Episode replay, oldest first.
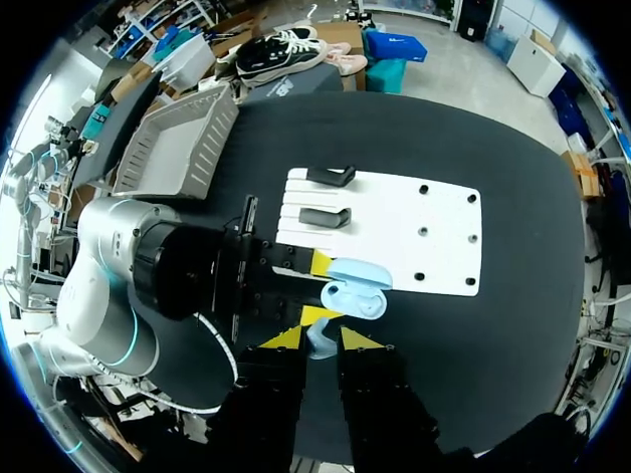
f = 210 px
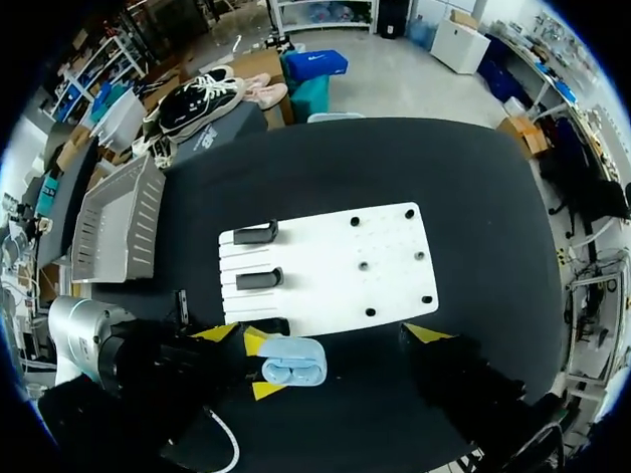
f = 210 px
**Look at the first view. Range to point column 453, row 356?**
Roughly 225 millimetres

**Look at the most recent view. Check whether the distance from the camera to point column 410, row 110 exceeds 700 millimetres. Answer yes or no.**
Yes

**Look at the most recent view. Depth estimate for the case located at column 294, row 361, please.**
Roughly 134 millimetres

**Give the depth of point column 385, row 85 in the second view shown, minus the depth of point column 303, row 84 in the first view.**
843 millimetres

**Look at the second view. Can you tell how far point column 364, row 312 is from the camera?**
Roughly 254 millimetres

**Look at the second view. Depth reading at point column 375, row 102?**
Roughly 1304 millimetres

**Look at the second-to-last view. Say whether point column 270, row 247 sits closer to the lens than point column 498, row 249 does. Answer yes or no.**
Yes

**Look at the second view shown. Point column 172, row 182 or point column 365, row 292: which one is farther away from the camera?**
Point column 172, row 182

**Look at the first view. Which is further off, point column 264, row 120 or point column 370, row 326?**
Point column 264, row 120

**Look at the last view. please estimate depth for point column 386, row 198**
Roughly 299 millimetres

